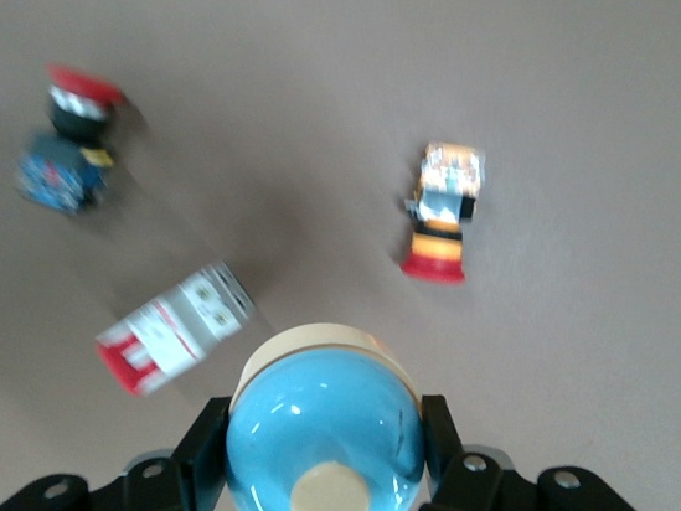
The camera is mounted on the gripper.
Operator: quick q: the surface at (x=253, y=386) under 2 inches from the cam? Reply YES or NO.
Robot: NO.
Operator: How far is the surface at (x=30, y=227) from where the picture was taken? Report lengths in inches. No need to be exact.
Robot: 12 inches.
Operator: I want to know how far the surface at (x=89, y=433) is from the camera. Report lengths in inches. No need to be exact.
Robot: 13 inches.
Operator: Distance between the surface at (x=386, y=151) and the surface at (x=478, y=51) please
Report lengths in inches. No need to be exact.
Robot: 3 inches.
Operator: please estimate depth for the surface at (x=450, y=107)
Report lengths in inches. No need to be exact.
Robot: 11 inches.
Operator: Please estimate how far the surface at (x=30, y=227) lies from the surface at (x=470, y=31). Report lengths in inches. No need to be exact.
Robot: 12 inches.
Operator: How far away from the viewer does the surface at (x=478, y=51) sit? Report lengths in inches. No need to be exact.
Robot: 11 inches.
